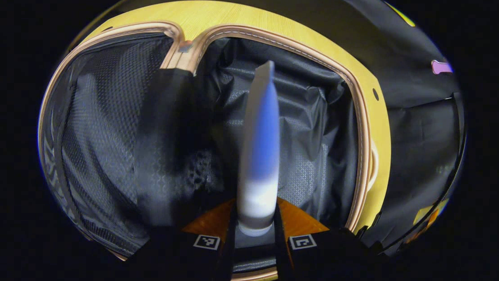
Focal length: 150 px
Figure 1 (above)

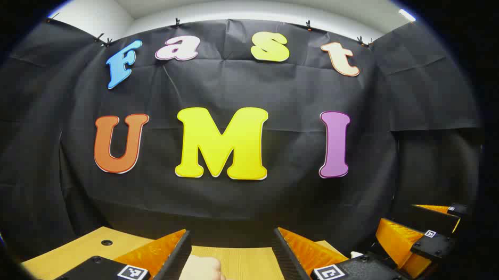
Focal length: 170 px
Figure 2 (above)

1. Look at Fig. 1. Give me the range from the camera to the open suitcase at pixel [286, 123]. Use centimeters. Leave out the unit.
18.1
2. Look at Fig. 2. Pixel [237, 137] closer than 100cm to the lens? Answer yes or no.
Yes
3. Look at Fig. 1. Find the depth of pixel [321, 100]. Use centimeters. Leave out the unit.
19.9
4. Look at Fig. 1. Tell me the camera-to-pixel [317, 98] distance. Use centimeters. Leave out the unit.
19.6
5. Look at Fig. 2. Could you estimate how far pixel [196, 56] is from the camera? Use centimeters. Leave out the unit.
56.4
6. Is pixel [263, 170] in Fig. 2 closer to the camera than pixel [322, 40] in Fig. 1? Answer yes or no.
No
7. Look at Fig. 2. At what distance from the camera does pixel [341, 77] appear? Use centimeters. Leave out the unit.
62.7
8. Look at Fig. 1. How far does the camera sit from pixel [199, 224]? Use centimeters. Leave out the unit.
7.9
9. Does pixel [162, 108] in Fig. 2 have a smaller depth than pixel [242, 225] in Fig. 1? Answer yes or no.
No
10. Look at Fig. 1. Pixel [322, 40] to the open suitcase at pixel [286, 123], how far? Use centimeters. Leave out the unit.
33.3
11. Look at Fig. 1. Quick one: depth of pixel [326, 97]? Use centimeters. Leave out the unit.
19.8
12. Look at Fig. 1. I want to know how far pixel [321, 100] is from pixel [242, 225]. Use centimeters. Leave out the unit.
21.8
